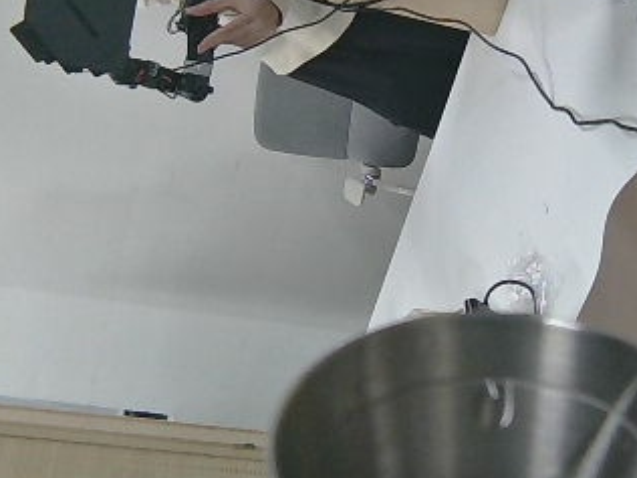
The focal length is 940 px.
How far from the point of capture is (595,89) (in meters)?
0.85

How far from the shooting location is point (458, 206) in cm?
116.0

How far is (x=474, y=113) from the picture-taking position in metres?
1.15

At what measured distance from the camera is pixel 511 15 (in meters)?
1.08

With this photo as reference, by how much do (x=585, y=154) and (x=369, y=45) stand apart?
2.547 feet

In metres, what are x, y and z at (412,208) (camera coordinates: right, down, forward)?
(0.135, -0.044, 1.348)

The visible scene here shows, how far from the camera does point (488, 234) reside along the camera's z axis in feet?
3.44

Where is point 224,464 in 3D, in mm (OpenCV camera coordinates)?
(-199, 485, 2083)

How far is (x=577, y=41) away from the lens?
899 mm

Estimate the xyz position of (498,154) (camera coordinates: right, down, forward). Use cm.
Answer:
(20.6, -9.7, 105.7)

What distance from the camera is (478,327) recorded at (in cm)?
24.5

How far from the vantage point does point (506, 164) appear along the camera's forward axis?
3.368ft

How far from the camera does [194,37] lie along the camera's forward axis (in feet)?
4.63
